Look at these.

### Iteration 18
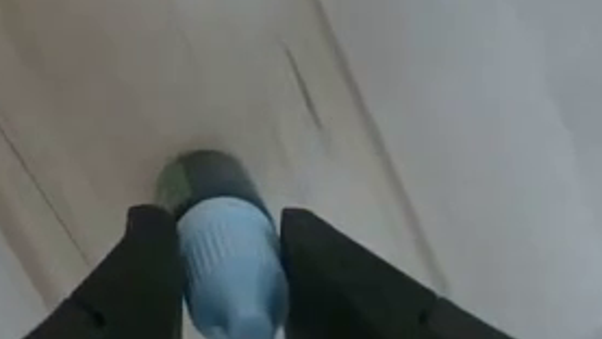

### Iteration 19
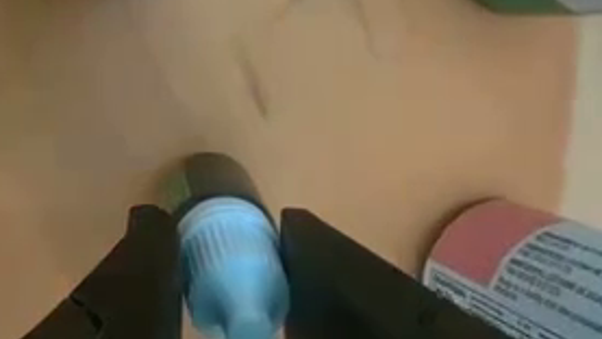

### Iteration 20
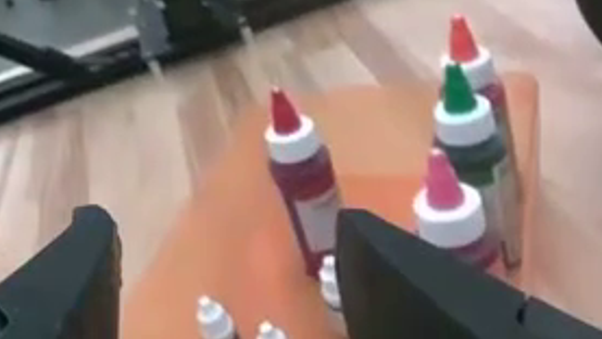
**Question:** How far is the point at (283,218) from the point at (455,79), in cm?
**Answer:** 17.8cm

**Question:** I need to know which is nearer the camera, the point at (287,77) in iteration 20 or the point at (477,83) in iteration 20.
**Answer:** The point at (477,83) in iteration 20

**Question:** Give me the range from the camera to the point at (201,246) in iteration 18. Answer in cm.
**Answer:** 9.9cm

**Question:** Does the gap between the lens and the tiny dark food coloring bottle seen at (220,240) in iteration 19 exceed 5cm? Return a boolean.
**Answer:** True

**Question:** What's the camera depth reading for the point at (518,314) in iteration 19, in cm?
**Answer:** 13.5cm

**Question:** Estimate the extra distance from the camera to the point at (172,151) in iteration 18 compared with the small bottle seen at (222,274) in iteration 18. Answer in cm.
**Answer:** 3.8cm

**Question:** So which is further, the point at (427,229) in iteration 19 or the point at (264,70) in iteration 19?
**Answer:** The point at (427,229) in iteration 19

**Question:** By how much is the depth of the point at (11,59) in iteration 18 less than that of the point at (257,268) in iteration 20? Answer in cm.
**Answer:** 34.6cm

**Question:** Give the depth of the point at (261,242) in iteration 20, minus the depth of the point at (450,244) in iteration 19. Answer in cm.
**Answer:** 33.1cm

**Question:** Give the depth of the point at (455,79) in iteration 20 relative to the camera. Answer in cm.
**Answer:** 36.2cm

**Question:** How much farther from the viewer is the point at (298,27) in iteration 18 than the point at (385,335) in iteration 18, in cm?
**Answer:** 6.2cm

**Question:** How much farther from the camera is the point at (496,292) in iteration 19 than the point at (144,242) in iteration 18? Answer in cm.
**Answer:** 4.8cm

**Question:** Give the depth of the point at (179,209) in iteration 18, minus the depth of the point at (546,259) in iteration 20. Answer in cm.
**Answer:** -30.4cm

